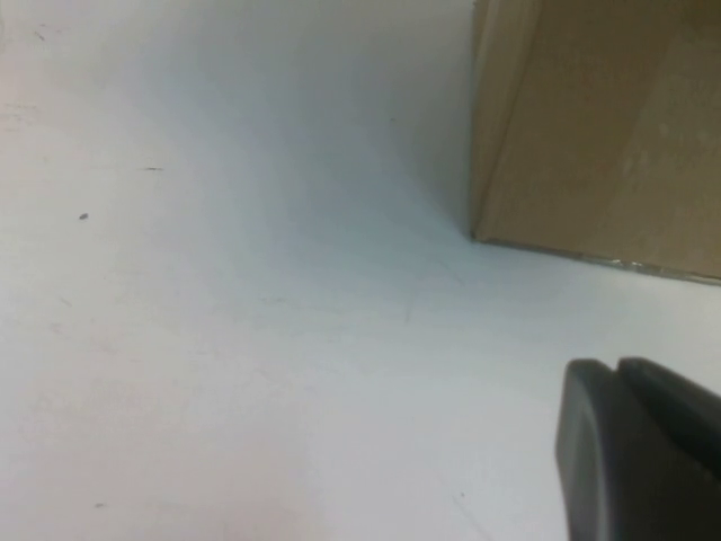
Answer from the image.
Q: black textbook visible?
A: no
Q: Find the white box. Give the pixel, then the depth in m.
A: I don't see a white box.
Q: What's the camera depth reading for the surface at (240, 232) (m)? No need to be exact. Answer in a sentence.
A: It's 0.32 metres away.
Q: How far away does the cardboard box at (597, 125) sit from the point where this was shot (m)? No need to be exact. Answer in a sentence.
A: Its depth is about 0.27 metres.
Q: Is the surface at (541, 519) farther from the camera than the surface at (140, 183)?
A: no
